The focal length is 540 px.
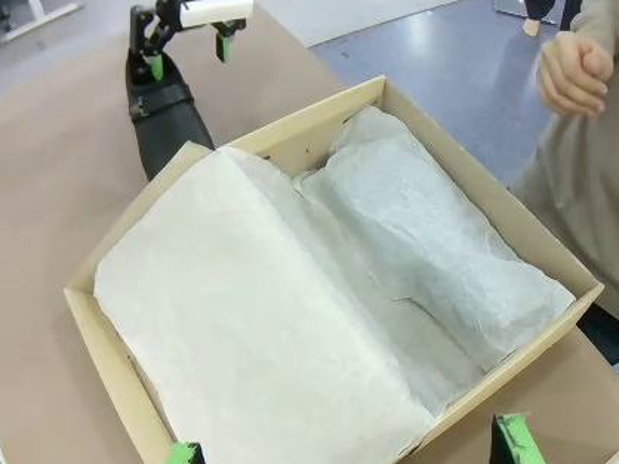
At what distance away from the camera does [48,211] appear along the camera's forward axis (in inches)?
26.47

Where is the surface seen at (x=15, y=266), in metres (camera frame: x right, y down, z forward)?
(-0.382, 0.039, 0.630)

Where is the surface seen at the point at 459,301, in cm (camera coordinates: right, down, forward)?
(13.1, 6.0, 45.6)

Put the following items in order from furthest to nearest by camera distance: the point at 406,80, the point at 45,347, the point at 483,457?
the point at 406,80
the point at 45,347
the point at 483,457

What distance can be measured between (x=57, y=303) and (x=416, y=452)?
436mm

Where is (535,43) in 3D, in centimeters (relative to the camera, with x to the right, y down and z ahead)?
(89.1, -76.8, 195.1)

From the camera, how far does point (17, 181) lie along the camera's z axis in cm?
71.7

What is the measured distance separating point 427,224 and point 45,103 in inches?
26.18

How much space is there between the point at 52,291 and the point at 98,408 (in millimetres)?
168

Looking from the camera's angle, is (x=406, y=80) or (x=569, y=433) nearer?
(x=569, y=433)

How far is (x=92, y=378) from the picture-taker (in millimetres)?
532

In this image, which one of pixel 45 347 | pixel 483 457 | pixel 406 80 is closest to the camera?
pixel 483 457

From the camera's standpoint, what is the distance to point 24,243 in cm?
64.8

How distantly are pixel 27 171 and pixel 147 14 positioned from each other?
1.100 feet

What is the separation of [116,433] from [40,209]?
34.1cm

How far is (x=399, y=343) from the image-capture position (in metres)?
0.493

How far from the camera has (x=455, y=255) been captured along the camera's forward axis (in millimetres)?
469

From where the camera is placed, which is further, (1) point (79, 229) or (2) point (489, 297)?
(1) point (79, 229)

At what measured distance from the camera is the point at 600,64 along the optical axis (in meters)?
0.423

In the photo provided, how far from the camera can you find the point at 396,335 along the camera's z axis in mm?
498

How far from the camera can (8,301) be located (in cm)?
60.3

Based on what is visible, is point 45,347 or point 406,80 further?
point 406,80

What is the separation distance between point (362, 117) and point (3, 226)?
0.503 metres
